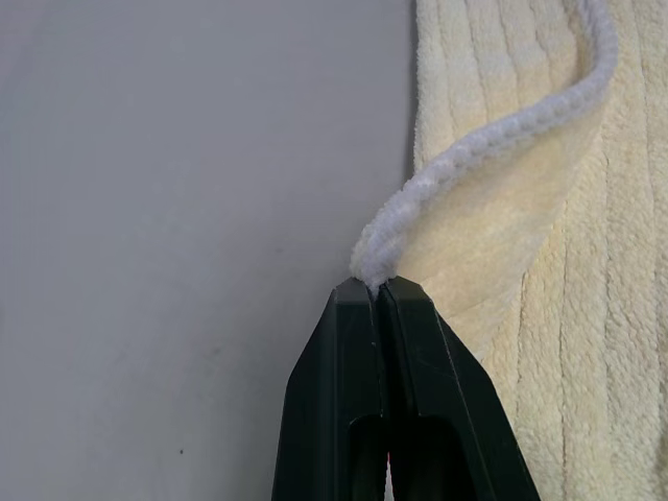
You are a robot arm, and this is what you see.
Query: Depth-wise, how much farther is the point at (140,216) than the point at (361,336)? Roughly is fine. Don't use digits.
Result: seventeen centimetres
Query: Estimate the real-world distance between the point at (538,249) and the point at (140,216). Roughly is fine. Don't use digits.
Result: twenty-one centimetres
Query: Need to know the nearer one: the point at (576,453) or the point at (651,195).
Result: the point at (576,453)
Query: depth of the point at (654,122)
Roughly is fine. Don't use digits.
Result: fourteen centimetres
